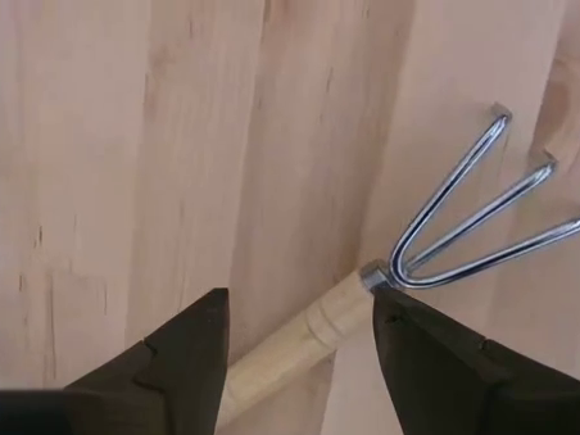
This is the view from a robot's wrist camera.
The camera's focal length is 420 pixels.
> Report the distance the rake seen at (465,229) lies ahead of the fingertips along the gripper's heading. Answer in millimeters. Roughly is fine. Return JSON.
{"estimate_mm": 32}
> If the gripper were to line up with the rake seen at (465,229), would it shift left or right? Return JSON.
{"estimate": "right"}
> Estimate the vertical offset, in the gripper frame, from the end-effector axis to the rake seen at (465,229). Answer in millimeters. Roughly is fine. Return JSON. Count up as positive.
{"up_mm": 9}
